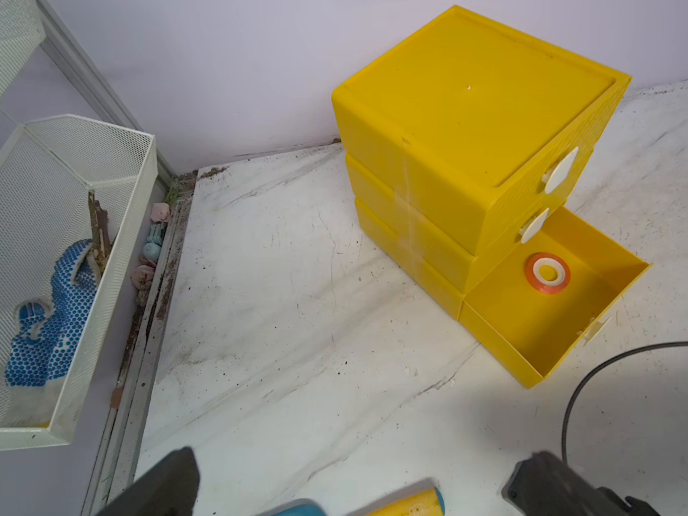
**Along the gripper's pointing direction, would the matt yellow plastic drawer at pixel [474, 117] lie beyond a 500 mm advance?**
No.

**How far does the arm still need to advance before the fingertips are even with the bottom drawer at pixel [528, 325]? Give it in millimetres.**
295 mm.

**The matt yellow plastic drawer at pixel [474, 117]: left or right of the hand?**
Right.

